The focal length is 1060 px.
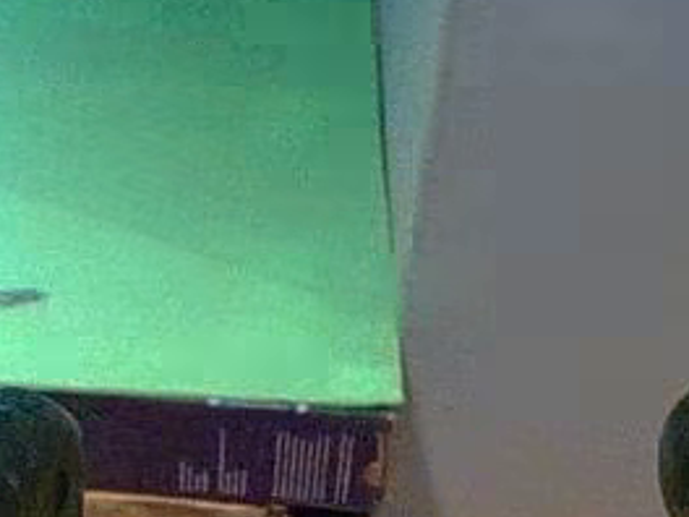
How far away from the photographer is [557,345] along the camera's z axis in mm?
419

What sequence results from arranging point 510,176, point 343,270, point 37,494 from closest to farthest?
point 37,494, point 510,176, point 343,270

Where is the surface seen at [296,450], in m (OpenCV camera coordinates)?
(-0.018, 0.074, 0.393)

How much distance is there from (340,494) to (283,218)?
0.532ft

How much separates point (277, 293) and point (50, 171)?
15.1cm

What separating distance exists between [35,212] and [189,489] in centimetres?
17.1

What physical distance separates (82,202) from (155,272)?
0.070m

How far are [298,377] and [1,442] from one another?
332 mm

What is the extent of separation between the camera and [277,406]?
390 millimetres

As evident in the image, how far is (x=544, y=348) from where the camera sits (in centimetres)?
42.0

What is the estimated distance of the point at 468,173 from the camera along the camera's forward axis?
38.6 cm

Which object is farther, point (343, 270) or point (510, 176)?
point (343, 270)

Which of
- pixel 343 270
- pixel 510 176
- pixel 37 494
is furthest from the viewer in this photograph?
pixel 343 270

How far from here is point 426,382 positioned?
433 millimetres

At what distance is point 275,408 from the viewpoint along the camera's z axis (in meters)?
0.389

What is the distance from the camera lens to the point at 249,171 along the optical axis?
1.814 ft

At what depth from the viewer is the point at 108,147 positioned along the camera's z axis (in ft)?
1.840

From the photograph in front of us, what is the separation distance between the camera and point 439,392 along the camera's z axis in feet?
1.427

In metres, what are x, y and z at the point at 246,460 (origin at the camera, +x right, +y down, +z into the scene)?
(-0.037, 0.078, 0.397)

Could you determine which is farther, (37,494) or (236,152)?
(236,152)

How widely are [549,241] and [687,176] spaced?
54mm

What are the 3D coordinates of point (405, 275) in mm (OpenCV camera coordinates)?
(24, 8, 417)

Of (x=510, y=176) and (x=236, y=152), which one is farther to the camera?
(x=236, y=152)
